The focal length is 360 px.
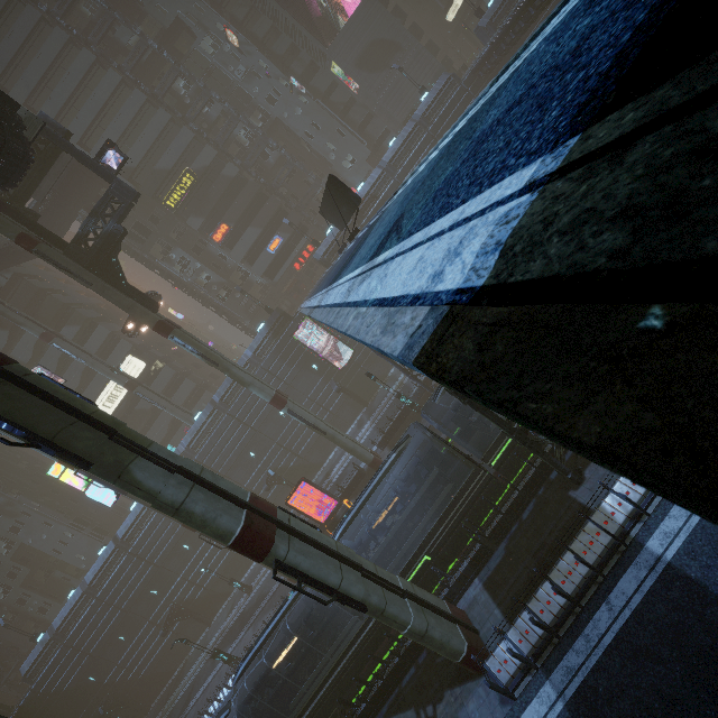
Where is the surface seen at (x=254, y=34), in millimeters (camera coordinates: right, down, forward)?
(-13313, -41220, 45562)

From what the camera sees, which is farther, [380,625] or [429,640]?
[380,625]

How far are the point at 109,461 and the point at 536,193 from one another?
11.5m

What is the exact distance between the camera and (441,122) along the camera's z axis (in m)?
37.4

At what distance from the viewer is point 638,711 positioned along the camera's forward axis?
902 centimetres

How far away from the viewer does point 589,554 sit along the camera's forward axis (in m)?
11.7

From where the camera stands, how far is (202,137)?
42906 mm

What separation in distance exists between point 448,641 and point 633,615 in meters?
5.67

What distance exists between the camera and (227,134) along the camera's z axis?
1716 inches

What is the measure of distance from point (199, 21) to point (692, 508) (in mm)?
62047

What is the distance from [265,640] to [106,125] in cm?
5216

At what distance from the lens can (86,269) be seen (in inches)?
916

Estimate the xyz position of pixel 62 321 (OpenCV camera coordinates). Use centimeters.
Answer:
(-3727, -472, 4509)

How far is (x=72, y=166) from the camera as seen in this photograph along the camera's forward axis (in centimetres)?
3609

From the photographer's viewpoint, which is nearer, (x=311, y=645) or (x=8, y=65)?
(x=311, y=645)

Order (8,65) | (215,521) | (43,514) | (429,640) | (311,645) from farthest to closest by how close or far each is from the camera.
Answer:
(43,514)
(8,65)
(311,645)
(429,640)
(215,521)

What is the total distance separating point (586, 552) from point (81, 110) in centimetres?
5811

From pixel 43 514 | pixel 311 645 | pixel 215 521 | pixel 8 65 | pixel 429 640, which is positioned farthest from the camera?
pixel 43 514

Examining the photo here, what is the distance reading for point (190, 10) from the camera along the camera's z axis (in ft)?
140

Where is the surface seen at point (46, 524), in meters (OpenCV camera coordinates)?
(-43.03, 22.79, 49.44)

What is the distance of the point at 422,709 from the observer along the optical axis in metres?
13.8

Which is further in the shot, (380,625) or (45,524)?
(45,524)

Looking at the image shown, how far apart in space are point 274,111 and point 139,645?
212 ft
